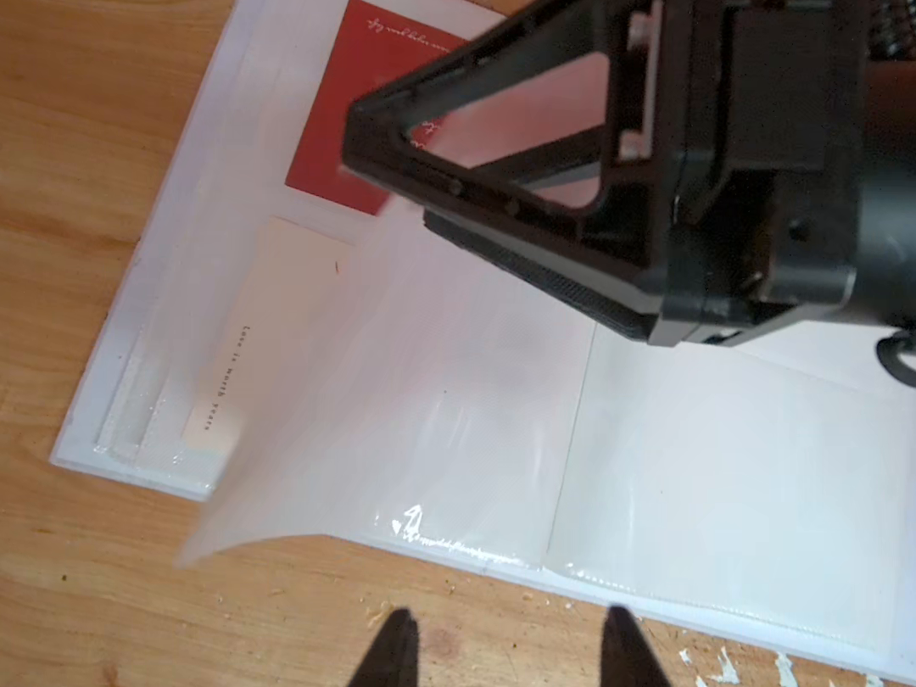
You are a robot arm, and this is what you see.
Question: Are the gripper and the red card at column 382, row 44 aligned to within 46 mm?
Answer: No.

